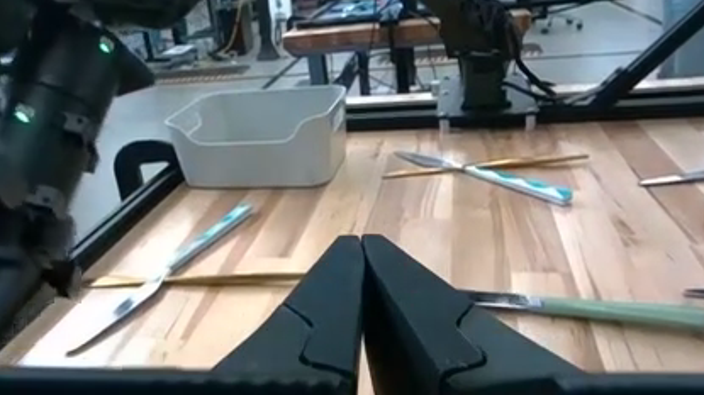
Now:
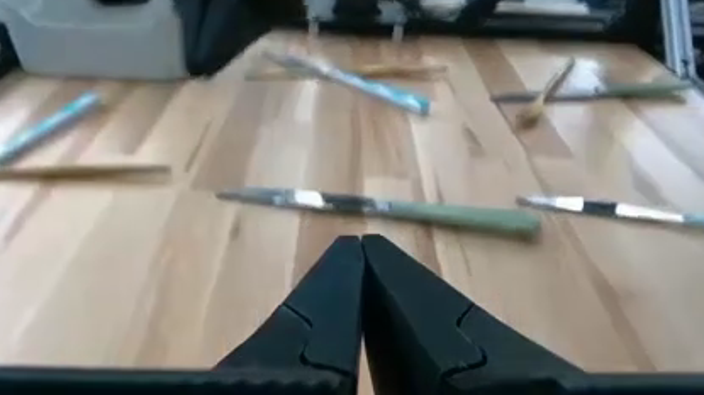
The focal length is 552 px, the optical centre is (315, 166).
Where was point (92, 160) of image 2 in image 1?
[249, 267]
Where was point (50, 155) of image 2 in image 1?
[213, 262]
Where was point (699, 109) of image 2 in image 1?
out of view
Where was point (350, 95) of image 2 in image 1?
[487, 190]
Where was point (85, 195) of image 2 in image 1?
[247, 298]
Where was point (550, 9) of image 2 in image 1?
[701, 82]
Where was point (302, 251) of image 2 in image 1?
hidden
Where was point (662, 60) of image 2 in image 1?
out of view
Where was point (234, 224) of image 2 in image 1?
hidden
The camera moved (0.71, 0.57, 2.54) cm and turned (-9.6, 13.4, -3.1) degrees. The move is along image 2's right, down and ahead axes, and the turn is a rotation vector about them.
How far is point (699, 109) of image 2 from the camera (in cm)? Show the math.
Match in image 1: out of view, so can't triangulate
Estimated depth ≈ 53.8 cm
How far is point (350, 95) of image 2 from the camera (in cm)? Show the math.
Match in image 1: (487, 190)
Lens distortion: small
Corrected for the turn = (487, 190) rotated by (9.6, -13.4, 3.1) degrees = (354, 103)
Parallax in y = 103 - 95 = 8 px, too small to triangulate
Estimated depth ≈ 54.6 cm
